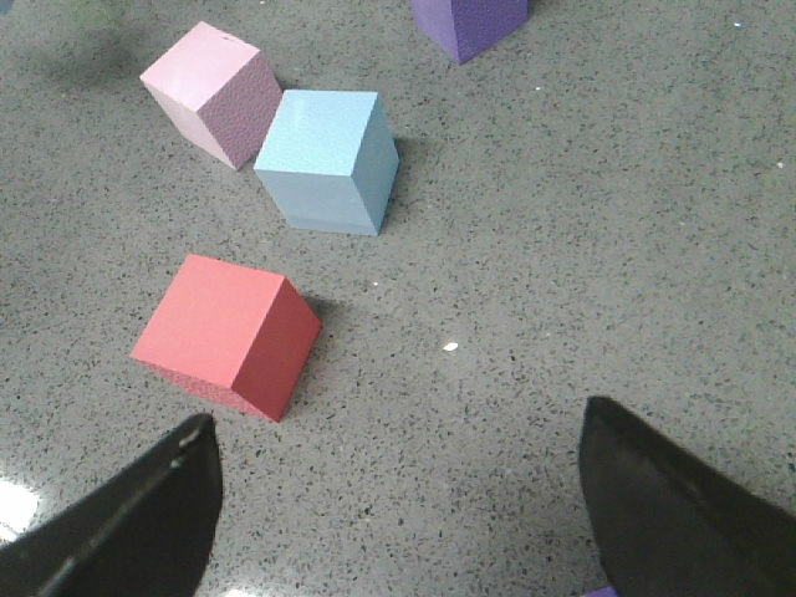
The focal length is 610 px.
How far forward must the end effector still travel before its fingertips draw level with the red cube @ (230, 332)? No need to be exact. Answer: 7 inches.
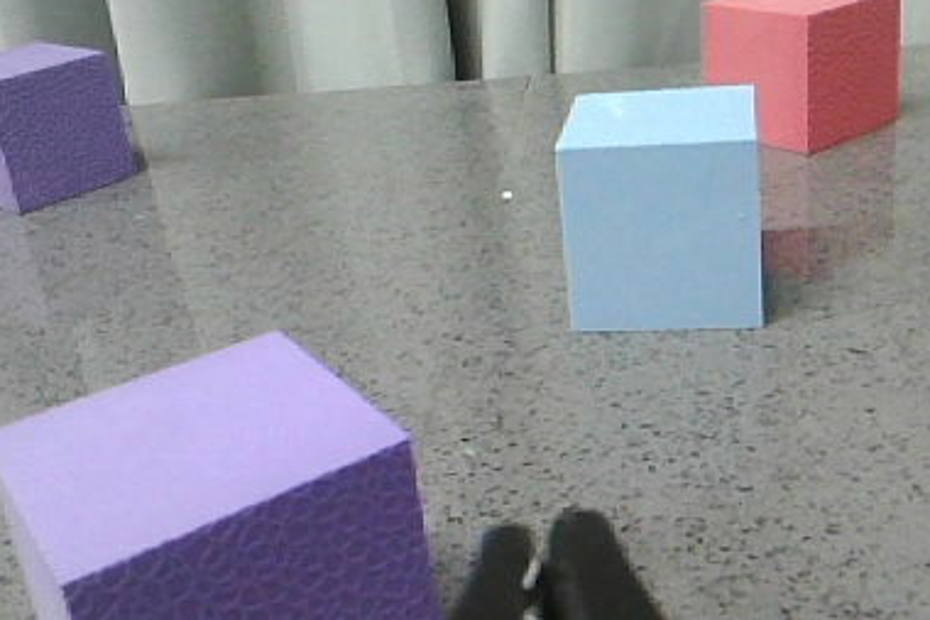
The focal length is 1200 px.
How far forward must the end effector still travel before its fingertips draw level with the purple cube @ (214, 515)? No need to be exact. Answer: 3 inches.
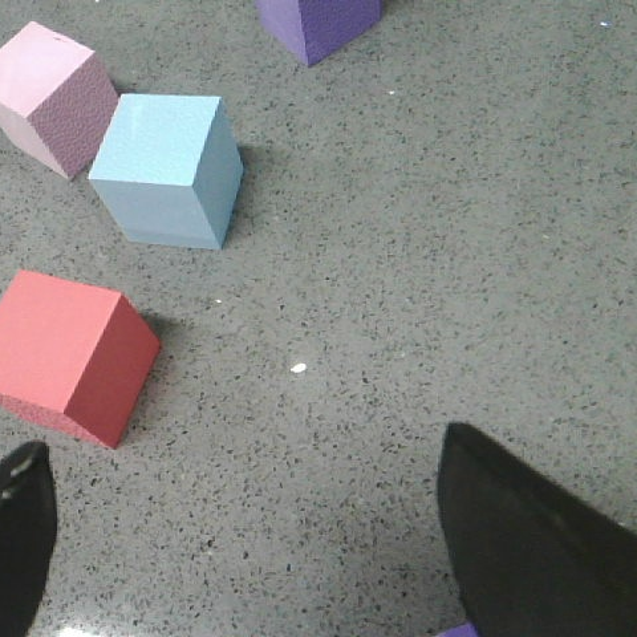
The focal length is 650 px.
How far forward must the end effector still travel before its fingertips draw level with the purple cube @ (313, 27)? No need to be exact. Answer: 14 inches.
